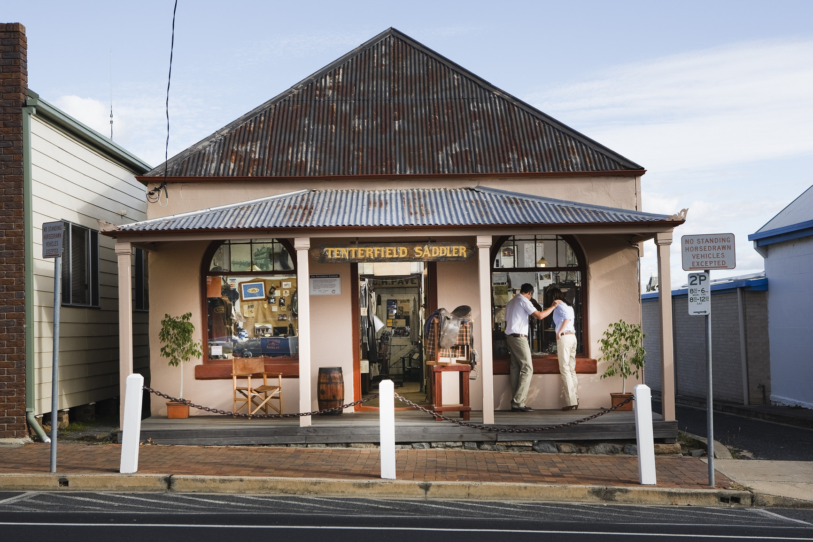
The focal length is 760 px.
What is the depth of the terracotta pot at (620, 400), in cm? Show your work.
Edges: (611, 402), (632, 402)
Physical size ≈ 33.0 cm
Apparent size = 632 − 611 = 21 px
Depth = focal length × physical size ÷ apparent size = 760 × 33.0 ÷ 21 = 1194.3 cm
